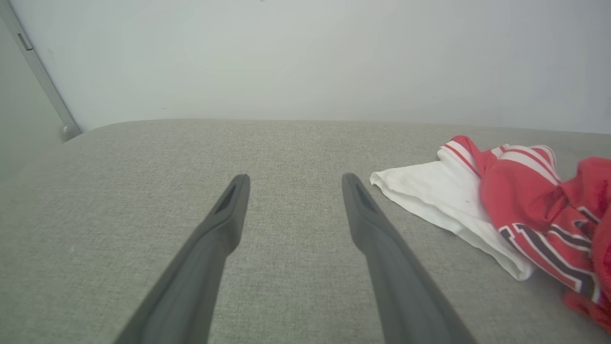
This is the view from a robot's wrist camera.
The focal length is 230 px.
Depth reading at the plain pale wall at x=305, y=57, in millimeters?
500 millimeters
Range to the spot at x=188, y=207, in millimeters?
211 millimeters
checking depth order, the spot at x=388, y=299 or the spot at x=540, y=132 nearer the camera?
the spot at x=388, y=299
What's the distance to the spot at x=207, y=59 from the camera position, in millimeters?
510 millimeters
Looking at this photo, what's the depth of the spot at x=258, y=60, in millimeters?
508 millimeters
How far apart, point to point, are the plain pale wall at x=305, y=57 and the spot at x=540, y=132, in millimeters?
436 millimeters
